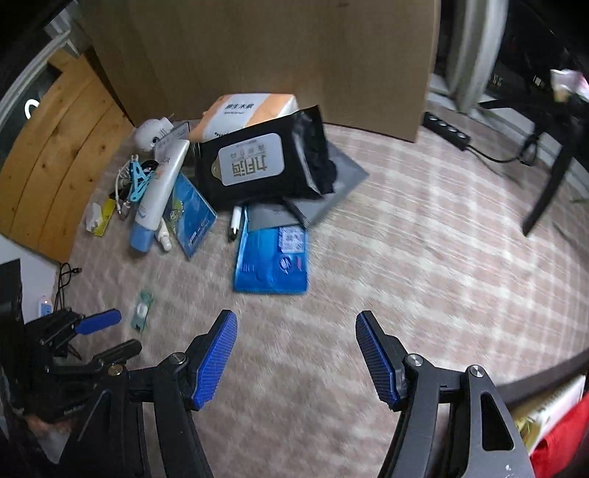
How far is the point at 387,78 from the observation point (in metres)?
0.158

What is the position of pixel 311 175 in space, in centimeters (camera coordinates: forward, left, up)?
(18.7, -1.4, 6.5)

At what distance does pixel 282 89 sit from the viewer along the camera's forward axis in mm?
212

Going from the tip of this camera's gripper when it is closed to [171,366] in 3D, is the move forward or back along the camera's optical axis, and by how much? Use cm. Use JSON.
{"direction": "back", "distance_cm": 6.5}

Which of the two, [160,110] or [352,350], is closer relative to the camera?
[352,350]

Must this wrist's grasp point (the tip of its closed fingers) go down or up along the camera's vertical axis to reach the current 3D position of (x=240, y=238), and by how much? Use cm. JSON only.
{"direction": "up", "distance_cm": 4.9}

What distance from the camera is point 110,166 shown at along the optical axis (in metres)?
0.346

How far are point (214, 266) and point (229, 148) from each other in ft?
0.381

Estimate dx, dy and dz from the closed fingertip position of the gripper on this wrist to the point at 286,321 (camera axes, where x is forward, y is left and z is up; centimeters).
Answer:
(5.6, 0.8, -2.2)

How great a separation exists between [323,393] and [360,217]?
0.158 meters

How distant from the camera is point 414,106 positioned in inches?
6.76

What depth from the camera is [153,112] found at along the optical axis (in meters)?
0.294

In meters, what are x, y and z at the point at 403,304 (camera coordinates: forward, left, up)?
(0.170, -0.090, -0.044)

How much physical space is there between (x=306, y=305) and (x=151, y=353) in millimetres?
183

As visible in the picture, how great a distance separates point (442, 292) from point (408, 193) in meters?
0.097

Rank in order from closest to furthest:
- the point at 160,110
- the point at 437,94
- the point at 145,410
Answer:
the point at 145,410 → the point at 437,94 → the point at 160,110

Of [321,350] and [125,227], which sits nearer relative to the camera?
[321,350]

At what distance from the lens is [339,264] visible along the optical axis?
190 mm

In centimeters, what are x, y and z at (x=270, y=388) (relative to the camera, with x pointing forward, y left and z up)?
(17.0, 2.1, -11.9)

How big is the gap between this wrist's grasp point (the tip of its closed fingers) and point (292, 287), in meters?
0.061

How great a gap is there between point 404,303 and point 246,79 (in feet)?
0.949

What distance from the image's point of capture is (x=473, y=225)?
17.4cm

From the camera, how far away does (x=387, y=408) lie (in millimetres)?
147

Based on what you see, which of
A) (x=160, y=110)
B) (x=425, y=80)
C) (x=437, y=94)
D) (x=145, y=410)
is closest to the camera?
(x=425, y=80)

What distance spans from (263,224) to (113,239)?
0.241 meters

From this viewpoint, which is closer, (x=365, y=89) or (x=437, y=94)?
(x=365, y=89)

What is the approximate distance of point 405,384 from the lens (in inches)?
2.44
